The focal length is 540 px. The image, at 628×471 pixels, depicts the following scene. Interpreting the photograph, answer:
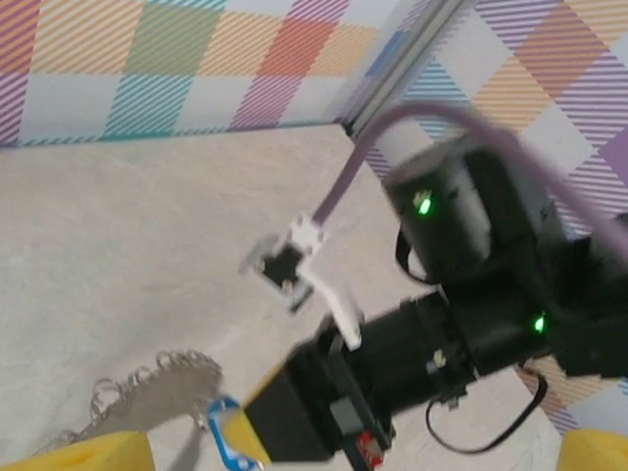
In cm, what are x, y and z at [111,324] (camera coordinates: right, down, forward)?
(-17.9, 8.0, 49.0)

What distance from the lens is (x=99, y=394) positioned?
0.448 metres

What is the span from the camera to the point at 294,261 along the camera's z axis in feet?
0.935

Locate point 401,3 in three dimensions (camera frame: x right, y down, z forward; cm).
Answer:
(11.9, -31.3, 73.0)

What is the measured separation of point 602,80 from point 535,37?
107mm

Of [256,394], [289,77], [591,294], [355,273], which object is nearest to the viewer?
[591,294]

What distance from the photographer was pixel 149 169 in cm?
62.0

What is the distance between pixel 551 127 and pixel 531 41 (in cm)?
11.6

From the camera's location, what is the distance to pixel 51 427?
41.6 centimetres

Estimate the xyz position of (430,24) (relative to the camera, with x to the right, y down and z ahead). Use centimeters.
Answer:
(16.9, -30.4, 77.4)

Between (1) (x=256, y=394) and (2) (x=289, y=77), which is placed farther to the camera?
(2) (x=289, y=77)

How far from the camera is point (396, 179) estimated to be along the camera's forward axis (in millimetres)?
267

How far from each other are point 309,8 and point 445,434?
1.706 feet

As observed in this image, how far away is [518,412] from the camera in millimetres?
683

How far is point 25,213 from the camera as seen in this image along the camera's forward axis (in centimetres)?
51.4

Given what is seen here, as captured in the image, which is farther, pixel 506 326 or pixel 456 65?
pixel 456 65

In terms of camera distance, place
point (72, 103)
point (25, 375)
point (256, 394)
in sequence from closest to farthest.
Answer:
point (256, 394) → point (25, 375) → point (72, 103)

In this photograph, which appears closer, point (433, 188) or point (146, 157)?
point (433, 188)

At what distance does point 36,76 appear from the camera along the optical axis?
51.9 cm

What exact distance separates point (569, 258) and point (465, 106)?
0.570m

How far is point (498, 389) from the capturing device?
0.691 metres

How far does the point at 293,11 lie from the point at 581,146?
40.2cm

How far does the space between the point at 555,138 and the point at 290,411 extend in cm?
57.8
